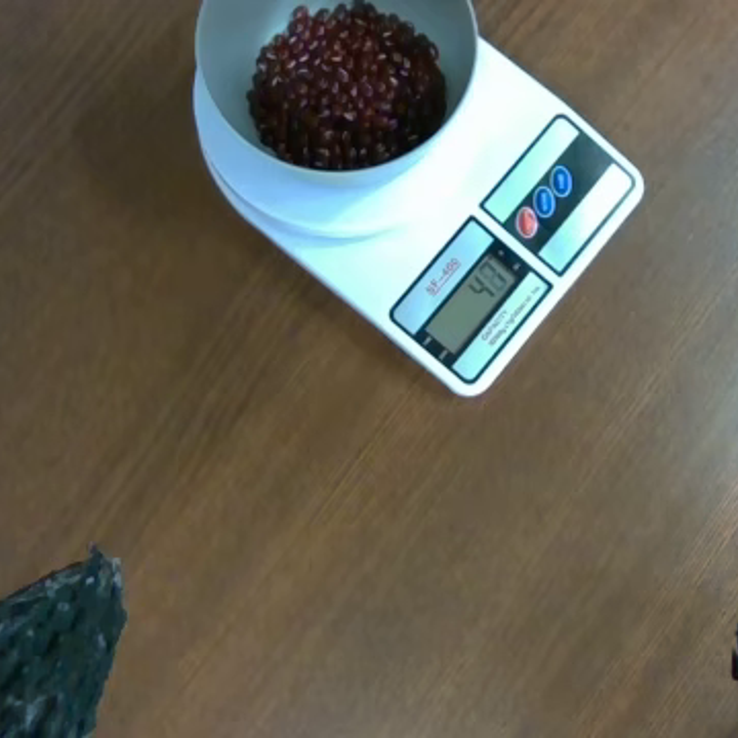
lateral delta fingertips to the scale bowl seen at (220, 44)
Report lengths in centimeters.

It comes to 9.8 cm to the left.

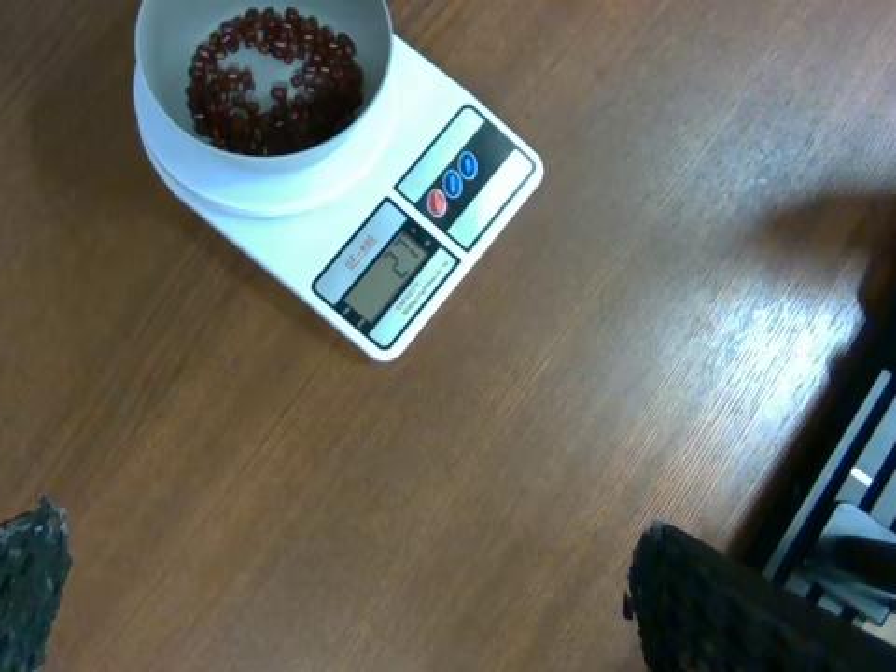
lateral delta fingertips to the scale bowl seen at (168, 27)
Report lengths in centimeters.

It comes to 9.5 cm to the left.

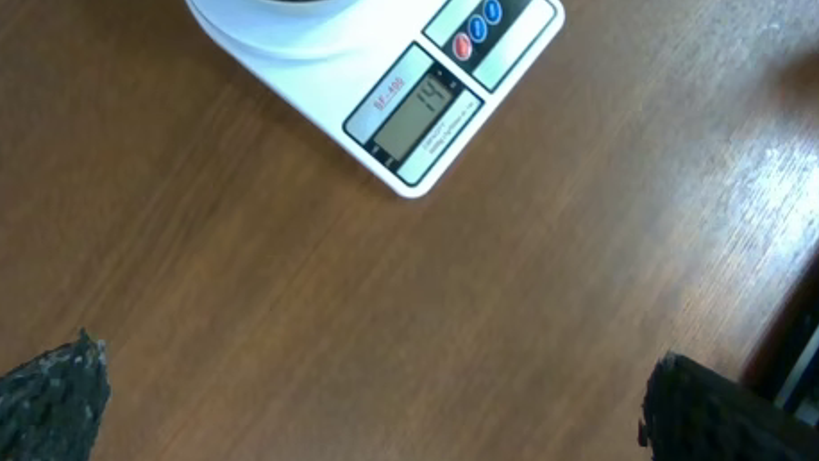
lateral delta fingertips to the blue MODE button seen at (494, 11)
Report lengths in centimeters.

It comes to 6.5 cm to the right.

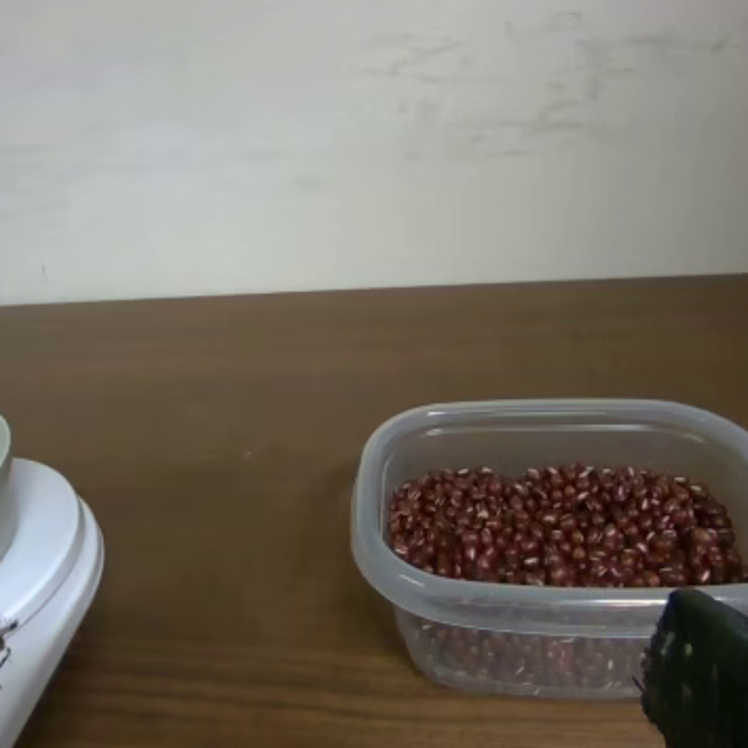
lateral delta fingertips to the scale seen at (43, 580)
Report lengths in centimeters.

It comes to 12.3 cm to the left.

